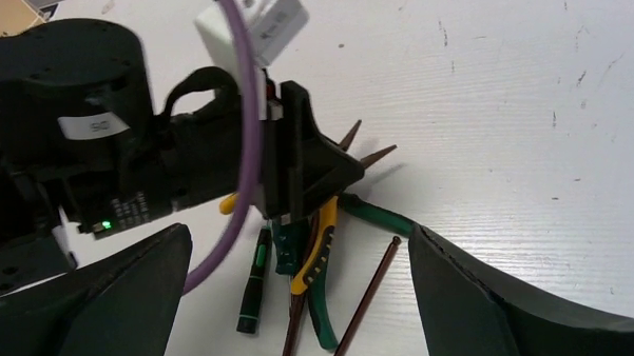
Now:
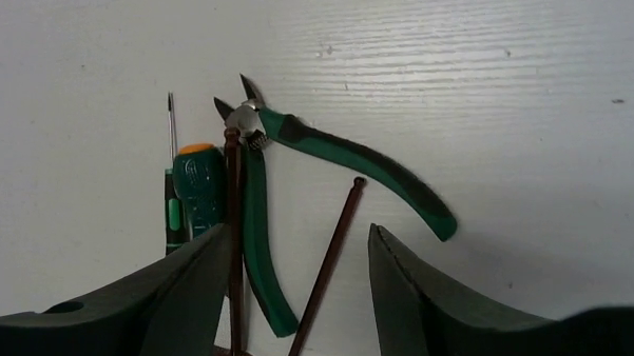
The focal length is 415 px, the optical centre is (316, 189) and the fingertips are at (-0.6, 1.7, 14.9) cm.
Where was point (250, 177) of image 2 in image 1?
[320, 228]
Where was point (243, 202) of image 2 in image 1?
[314, 246]
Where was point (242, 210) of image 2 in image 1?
[310, 252]
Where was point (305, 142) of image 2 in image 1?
[361, 210]
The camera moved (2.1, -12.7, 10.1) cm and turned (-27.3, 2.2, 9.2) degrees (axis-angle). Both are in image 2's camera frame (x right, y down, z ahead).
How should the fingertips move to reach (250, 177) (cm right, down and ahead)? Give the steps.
Match in image 1: (320, 228)
Lens distortion: small
Corrected for the turn = (320, 228) rotated by (27.3, -2.2, -9.2) degrees = (293, 23)
Parallax in y = 23 - 177 = -154 px
Pixels from centre = 23 - 189 = -166 px
Depth = (focal length * move down - pixels from centre * move ahead) / parallax = (415 * (-12.7) - (-166) * 10.1) / (-154) = (-5270.5 - (-1676.6)) / (-154) = -3593.9 / (-154) = 23.3 cm
Right of the camera = (x - centre x) * depth / focal length = (250 - 316) * 23.3 / 415 = -3.7 cm
Down from the camera = (y - centre y) * depth / focal length = (177 - 189) * 23.3 / 415 = -0.7 cm
From the fingertips = (right, down, depth) - fingertips = (-3.7, -0.7, 23.3) - (-0.6, 1.7, 14.9) = (-3.1, -2.4, 8.4) cm
Is that point where the fingertips would close? no
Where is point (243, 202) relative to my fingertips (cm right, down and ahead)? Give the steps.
Match in image 1: (314, 246)
Lens distortion: small
Corrected for the turn = (314, 246) rotated by (27.3, -2.2, -9.2) degrees = (290, 44)
Parallax in y = 44 - 202 = -158 px
Pixels from centre = 44 - 189 = -145 px
Depth = (focal length * move down - pixels from centre * move ahead) / parallax = (415 * (-12.7) - (-145) * 10.1) / (-158) = (-5270.5 - (-1464.5)) / (-158) = -3806 / (-158) = 24.1 cm
Right of the camera = (x - centre x) * depth / focal length = (243 - 316) * 24.1 / 415 = -4.2 cm
Down from the camera = (y - centre y) * depth / focal length = (202 - 189) * 24.1 / 415 = 0.8 cm
From the fingertips = (right, down, depth) - fingertips = (-4.2, 0.8, 24.1) - (-0.6, 1.7, 14.9) = (-3.6, -0.9, 9.2) cm
Is that point where the fingertips would close? no
